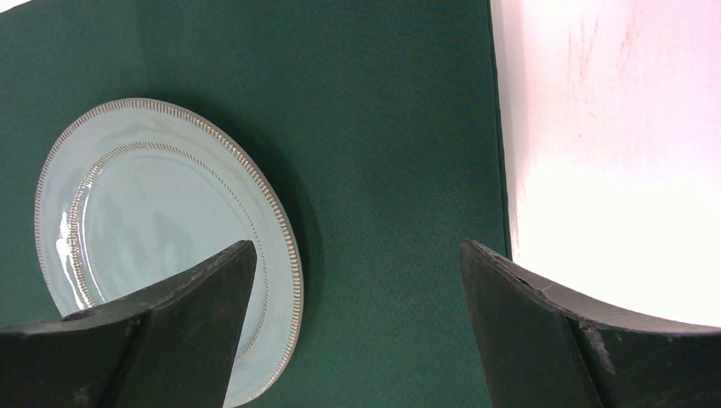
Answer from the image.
Given the gripper's current pointing direction, how far ahead of the fingertips is the pale plate seen at (156, 193)? About 0.083 metres
distance gripper fingertips→the green cloth seen at (346, 85)? About 0.099 metres
How far is the pale plate seen at (156, 193) laterally from where the fingertips are? Left by 0.137 metres
